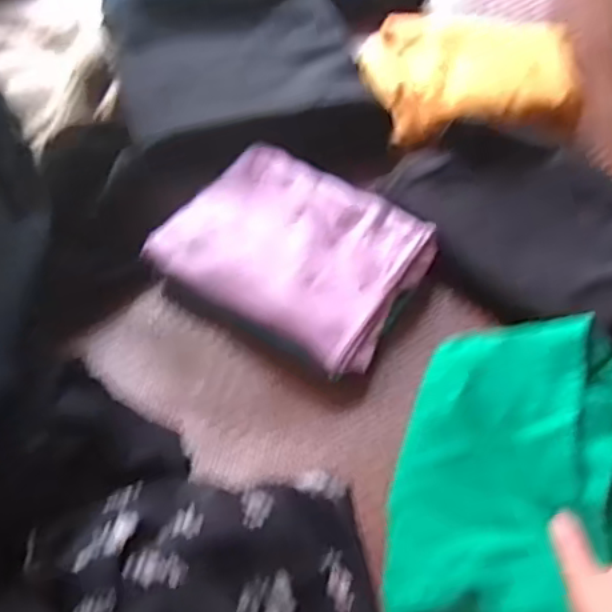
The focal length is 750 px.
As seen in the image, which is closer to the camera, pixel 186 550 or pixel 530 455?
pixel 186 550

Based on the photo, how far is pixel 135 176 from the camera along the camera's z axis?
72.6 centimetres

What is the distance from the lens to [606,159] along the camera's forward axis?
2.565 ft

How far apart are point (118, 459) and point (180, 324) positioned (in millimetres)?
157

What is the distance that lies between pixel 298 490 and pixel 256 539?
0.175 feet

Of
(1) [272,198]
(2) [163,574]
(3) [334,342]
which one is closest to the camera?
(2) [163,574]

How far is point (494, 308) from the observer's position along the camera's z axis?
695 mm

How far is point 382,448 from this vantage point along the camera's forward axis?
609 mm

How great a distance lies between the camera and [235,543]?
50.8 centimetres

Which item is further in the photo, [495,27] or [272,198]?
[495,27]

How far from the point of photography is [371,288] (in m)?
0.65

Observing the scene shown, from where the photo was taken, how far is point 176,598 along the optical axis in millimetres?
479

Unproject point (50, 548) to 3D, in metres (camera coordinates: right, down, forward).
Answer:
(-0.177, 0.168, 0.509)

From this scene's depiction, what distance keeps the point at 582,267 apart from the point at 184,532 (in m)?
0.42

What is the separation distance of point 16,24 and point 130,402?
546mm

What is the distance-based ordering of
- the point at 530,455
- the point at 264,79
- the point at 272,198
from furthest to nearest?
the point at 264,79 > the point at 272,198 > the point at 530,455

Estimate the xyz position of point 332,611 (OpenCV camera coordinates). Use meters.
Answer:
(0.018, 0.213, 0.518)

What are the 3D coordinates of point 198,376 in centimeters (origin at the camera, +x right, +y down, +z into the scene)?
(-9.4, 6.2, 64.4)

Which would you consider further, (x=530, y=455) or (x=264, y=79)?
(x=264, y=79)

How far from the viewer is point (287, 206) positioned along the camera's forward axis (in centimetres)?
70.2

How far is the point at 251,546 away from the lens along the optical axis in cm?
51.1

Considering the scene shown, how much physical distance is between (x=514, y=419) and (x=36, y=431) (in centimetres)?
35.9

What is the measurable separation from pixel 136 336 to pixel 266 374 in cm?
12.2
